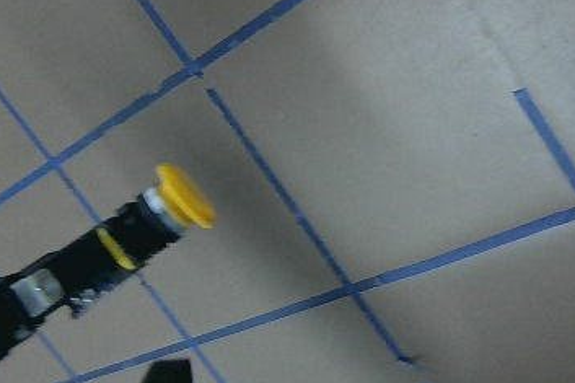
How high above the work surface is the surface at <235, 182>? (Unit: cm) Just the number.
0.0
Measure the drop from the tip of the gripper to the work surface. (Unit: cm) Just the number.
35.3
